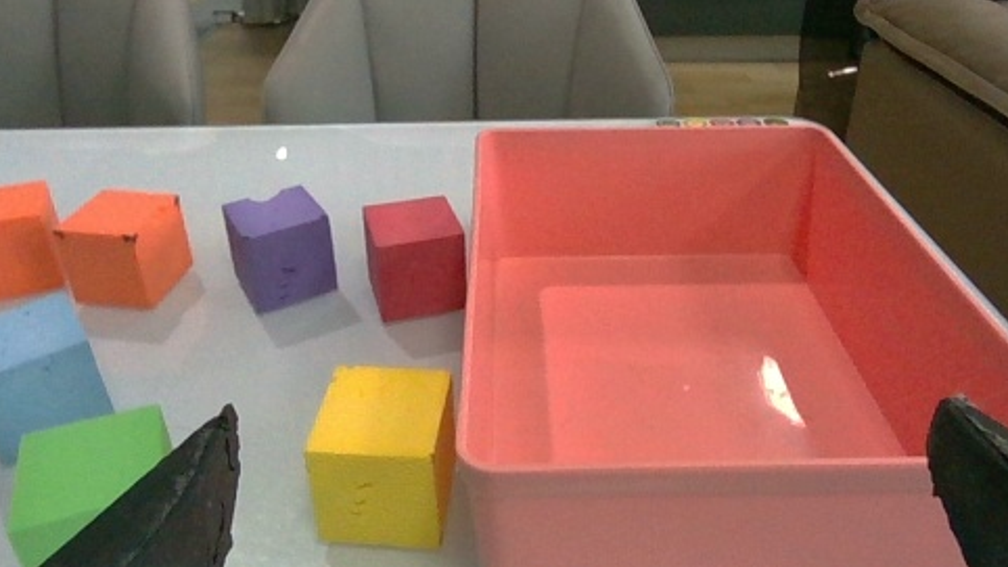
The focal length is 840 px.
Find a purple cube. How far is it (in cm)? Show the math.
Location: (283, 256)
Endpoints: (270, 199), (296, 303)
Apparent size = sqrt((296 - 270)**2 + (303 - 199)**2) = 107 px
Actual size ~ 7.5 cm
Depth = focal length * actual size / apparent size = 840 * 7.5 / 107 = 58.9 cm
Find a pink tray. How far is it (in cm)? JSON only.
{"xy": [716, 346], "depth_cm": 53.6}
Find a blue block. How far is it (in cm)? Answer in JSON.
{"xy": [28, 356], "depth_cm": 43.7}
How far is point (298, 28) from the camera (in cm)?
101.2
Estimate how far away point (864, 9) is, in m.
1.66
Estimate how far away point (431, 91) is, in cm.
108.1
